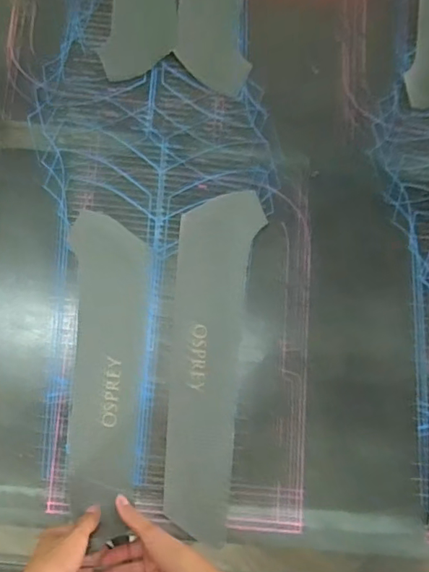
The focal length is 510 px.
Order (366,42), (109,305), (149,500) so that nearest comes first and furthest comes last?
1. (149,500)
2. (109,305)
3. (366,42)

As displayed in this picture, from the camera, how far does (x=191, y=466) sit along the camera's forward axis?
2.062ft

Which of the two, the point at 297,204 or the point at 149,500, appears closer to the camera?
the point at 149,500

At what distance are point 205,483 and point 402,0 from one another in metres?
0.768

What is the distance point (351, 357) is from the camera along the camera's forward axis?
0.731m

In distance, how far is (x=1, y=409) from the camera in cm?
60.2

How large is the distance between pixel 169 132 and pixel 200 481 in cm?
48.1

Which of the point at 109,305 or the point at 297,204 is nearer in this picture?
the point at 109,305

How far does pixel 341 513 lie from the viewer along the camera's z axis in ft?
2.137

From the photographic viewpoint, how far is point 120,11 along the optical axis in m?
0.806

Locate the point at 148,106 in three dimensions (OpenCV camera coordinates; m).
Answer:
(-0.100, -0.249, 0.774)

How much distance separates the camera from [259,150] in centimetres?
78.2

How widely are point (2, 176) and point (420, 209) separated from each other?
581 mm

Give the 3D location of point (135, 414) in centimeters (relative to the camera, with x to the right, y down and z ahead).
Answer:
(-10.2, 16.5, 63.5)

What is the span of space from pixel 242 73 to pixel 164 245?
0.285 metres

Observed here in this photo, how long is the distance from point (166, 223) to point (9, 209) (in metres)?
0.216

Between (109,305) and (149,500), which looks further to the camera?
(109,305)

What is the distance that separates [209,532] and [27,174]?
53.1 centimetres

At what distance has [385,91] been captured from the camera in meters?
0.849

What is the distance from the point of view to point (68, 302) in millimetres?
662

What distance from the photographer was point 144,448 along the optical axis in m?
0.623

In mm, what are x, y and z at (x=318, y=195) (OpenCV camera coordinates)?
(137, -118, 776)

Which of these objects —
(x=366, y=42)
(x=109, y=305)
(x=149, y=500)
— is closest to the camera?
(x=149, y=500)
